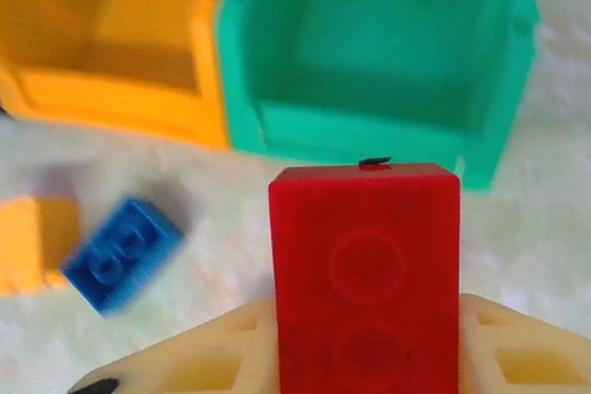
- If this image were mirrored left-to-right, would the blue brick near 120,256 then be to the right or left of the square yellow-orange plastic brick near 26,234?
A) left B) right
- A)
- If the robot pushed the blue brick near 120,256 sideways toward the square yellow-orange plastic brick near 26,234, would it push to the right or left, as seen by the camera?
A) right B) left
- B)
